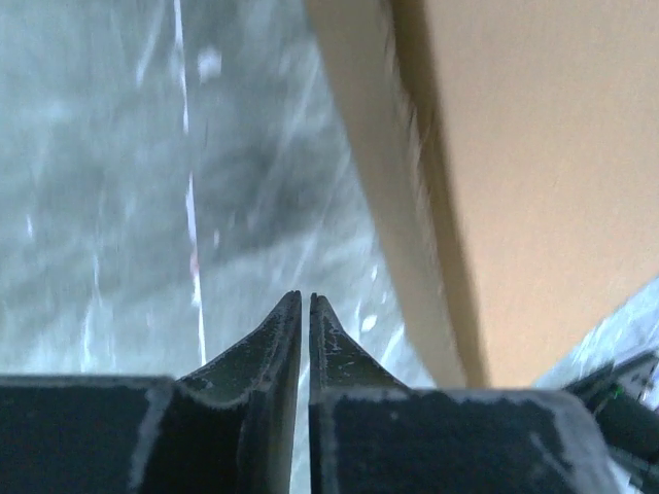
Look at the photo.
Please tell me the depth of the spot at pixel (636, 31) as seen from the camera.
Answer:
14.4 cm.
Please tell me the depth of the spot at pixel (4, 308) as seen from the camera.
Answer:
13.7 cm.
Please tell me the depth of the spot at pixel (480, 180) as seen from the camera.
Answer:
13.4 cm.
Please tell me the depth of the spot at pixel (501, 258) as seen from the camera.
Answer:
15.4 cm.
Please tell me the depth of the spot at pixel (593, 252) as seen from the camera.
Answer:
18.7 cm.
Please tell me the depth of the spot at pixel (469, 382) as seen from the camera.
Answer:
18.3 cm.
